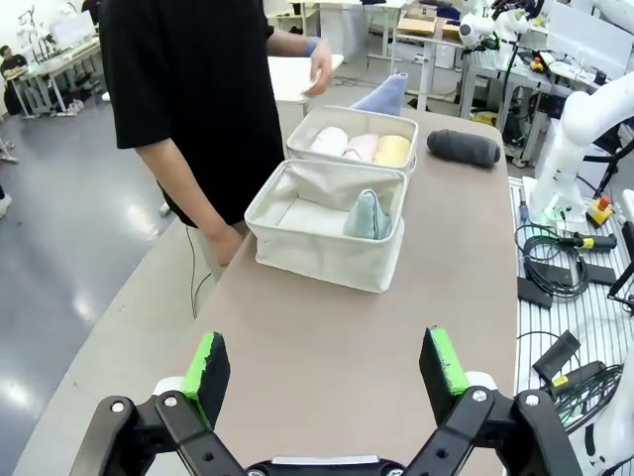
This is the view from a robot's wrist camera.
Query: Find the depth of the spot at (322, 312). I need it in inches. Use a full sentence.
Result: The spot at (322, 312) is at a depth of 25.7 in.
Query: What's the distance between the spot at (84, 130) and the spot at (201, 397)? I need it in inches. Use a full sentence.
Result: The spot at (84, 130) and the spot at (201, 397) sit about 165.1 in from each other.
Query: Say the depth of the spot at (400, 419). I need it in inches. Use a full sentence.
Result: Measured from the camera, the spot at (400, 419) is 20.1 in away.
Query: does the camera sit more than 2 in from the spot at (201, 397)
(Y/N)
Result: Y
